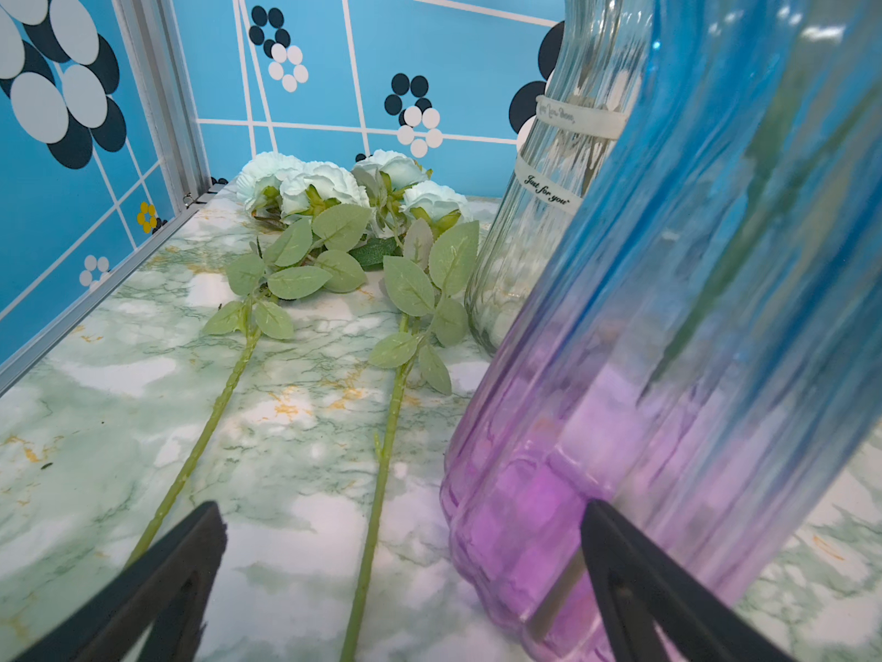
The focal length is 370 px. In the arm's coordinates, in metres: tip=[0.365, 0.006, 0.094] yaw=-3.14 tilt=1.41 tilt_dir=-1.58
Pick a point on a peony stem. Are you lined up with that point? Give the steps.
Peony stem: at (384, 471)
Going straight down, the gripper lands at: (379, 634)
Error right in the picture ≈ 0.000 m
Error up in the picture ≈ 0.061 m
Picture right, in the arm's axes = (cos(yaw), sin(yaw)) = (cos(-3.14), sin(-3.14)) = (-1.000, -0.002)
Picture up, in the arm's axes = (-sin(yaw), cos(yaw)) = (0.002, -1.000)
Move = error right × picture right + error up × picture up = 0.000 × (-1.000, -0.002) + 0.061 × (0.002, -1.000) = (0.000, -0.061) m
Goal = tip + move = (0.365, 0.006) + (0.000, -0.061) = (0.365, -0.055) m
Distance to move = √(0.000² + (-0.061)²) = 0.061 m
Lined up (within 0.02 m)? 0.061 ≥ 0.02, so no
